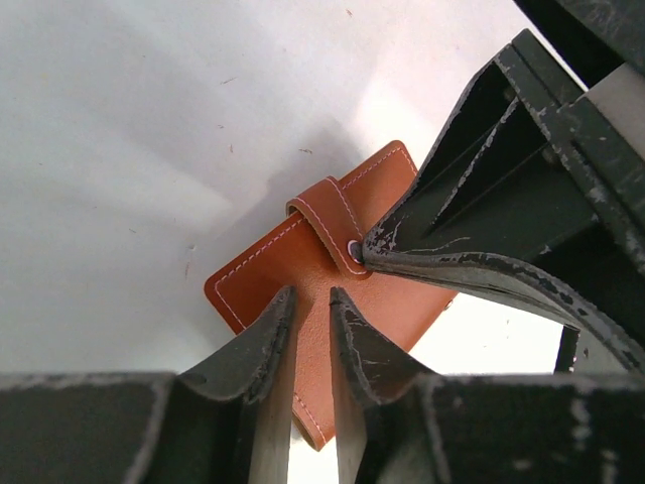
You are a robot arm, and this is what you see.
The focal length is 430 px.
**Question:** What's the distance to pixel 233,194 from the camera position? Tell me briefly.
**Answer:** Depth: 6.4 in.

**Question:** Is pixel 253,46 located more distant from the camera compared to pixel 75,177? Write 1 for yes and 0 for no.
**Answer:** 1

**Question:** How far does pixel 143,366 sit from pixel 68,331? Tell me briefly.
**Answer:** About 1.0 in.

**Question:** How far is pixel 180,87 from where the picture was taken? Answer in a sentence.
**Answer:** Pixel 180,87 sits about 6.1 in away.

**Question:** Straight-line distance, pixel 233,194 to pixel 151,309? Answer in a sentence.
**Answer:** I'd say 2.0 in.

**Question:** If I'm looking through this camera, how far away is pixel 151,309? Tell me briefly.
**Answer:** Maybe 5.6 in.

